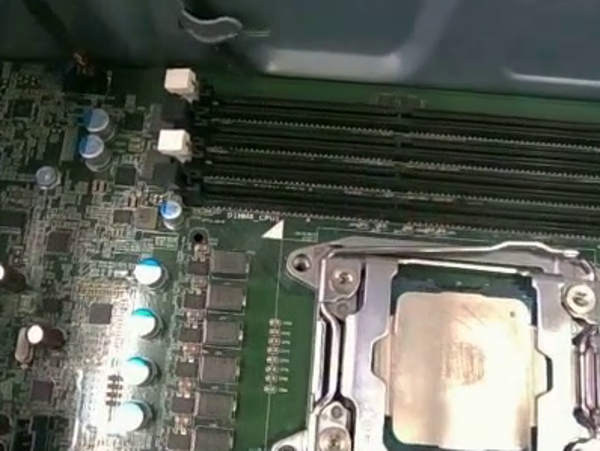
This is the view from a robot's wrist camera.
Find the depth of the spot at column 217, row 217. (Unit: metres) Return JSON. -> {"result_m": 0.185}
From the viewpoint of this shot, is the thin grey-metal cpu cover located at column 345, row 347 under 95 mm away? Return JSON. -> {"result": false}
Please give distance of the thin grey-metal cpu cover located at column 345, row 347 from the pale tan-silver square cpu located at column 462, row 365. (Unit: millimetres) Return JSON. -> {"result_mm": 33}
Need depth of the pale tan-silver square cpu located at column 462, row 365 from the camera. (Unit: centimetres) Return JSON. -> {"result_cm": 16.8}
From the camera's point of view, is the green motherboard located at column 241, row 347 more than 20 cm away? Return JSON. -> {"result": false}
